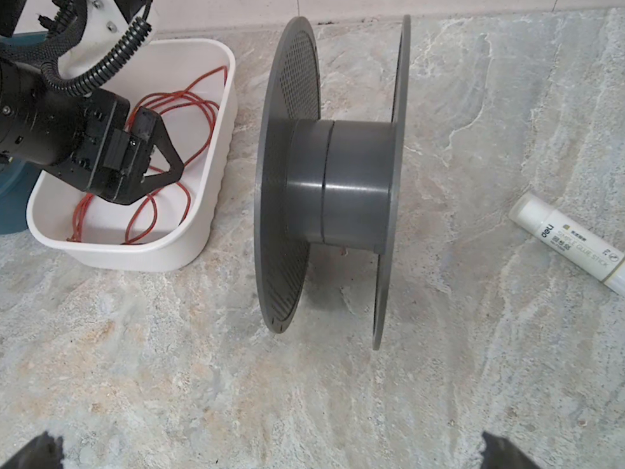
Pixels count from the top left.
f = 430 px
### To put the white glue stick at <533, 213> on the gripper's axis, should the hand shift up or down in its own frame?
Down

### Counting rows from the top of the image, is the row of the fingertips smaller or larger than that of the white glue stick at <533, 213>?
Larger

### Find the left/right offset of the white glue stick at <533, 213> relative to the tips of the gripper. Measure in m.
Right by 0.220 m

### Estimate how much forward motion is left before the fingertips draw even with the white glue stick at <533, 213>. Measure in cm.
About 24.8 cm

